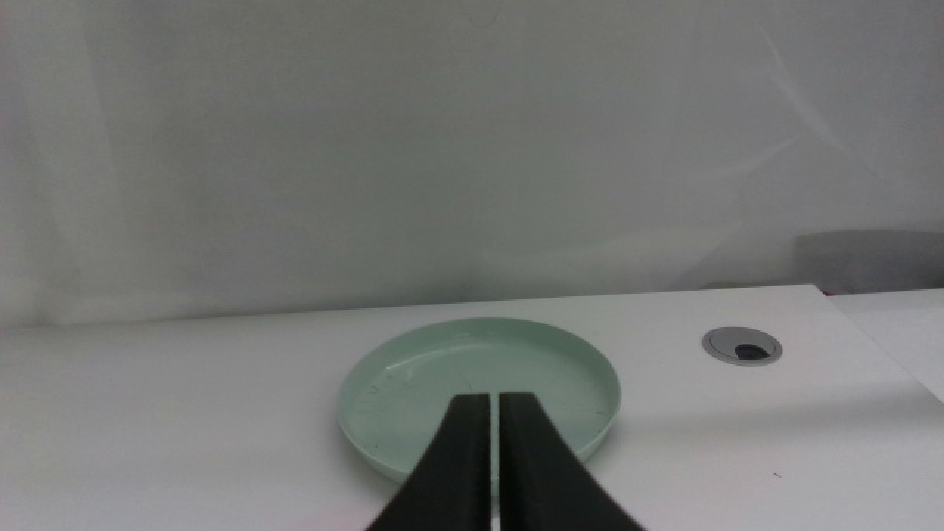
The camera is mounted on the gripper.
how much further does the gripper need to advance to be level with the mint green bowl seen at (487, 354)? 35.1cm
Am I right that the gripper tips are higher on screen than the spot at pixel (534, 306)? No
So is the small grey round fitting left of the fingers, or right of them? Right
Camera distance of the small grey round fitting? 50.5cm
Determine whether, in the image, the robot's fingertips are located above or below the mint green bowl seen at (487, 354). Below
